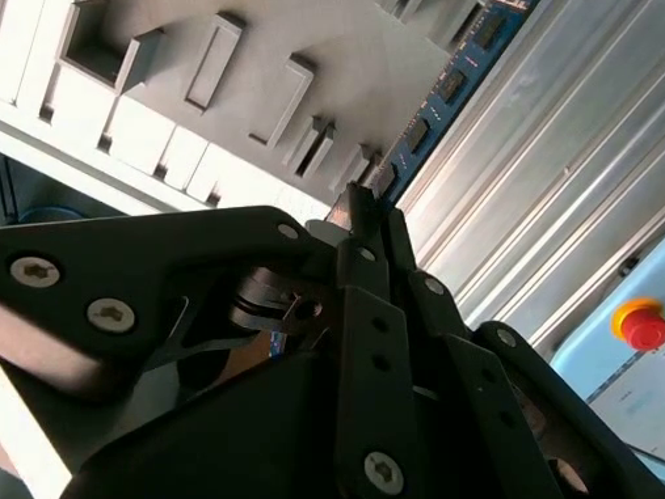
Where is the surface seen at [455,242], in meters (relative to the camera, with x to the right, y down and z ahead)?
(0.090, -0.005, 0.380)

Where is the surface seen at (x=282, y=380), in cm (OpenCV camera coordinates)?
(-0.8, 2.1, 8.2)

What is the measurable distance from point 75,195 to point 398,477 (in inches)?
52.03

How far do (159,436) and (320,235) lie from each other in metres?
0.08

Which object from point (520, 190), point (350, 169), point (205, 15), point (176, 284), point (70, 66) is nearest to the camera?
point (176, 284)

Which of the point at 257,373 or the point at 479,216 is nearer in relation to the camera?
the point at 257,373

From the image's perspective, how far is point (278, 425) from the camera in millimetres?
74

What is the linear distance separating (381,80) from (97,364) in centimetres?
28.1

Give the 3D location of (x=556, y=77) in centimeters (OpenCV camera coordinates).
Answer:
(13.8, -10.6, 32.1)

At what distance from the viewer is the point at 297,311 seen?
0.11m

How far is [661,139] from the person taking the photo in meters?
0.34

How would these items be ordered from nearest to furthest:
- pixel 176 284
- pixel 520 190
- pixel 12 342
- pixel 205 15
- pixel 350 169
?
pixel 12 342 < pixel 176 284 < pixel 205 15 < pixel 350 169 < pixel 520 190

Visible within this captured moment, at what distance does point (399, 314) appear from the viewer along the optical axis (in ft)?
0.34

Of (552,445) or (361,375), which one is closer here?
(361,375)

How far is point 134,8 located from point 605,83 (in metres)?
0.29

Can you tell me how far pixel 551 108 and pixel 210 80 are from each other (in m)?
0.21

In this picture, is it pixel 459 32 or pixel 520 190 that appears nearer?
pixel 459 32

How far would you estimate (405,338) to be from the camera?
0.10 meters

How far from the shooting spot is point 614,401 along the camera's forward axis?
0.41 meters

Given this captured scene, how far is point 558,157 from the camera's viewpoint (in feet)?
1.14

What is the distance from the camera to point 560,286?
39.8 centimetres

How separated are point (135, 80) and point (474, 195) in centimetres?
22.8

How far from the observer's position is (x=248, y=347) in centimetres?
11.5
